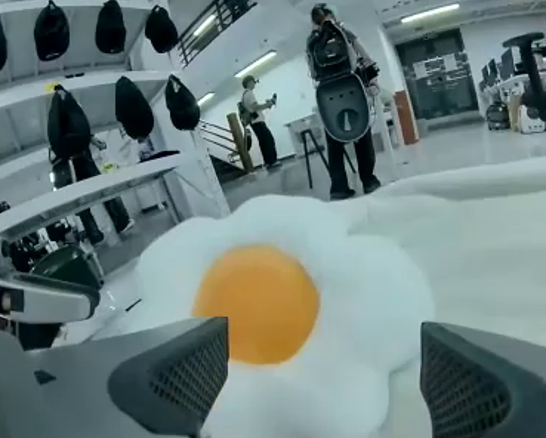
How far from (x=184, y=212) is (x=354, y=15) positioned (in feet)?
15.034

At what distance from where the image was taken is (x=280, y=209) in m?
0.254

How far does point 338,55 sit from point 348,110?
391 millimetres

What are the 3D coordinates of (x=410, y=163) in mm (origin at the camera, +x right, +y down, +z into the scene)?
(1410, -584, 1991)

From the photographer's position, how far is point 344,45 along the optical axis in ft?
3.812

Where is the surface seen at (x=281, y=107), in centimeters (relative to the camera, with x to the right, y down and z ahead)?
(13.6, -254.8, 480.7)

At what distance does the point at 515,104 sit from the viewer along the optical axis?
64.03 inches

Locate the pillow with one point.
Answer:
(290, 333)

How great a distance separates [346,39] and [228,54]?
13.654ft

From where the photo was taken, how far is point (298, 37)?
3.895m

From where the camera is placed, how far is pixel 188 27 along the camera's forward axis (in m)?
4.045

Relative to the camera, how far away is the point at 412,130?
11.025ft

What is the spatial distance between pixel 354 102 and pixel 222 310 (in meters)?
1.408

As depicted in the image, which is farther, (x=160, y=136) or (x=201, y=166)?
(x=160, y=136)

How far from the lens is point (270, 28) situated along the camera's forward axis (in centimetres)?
355.0

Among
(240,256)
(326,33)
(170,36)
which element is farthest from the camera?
(326,33)

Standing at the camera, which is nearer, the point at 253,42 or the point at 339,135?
the point at 339,135

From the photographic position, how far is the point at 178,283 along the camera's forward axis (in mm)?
232
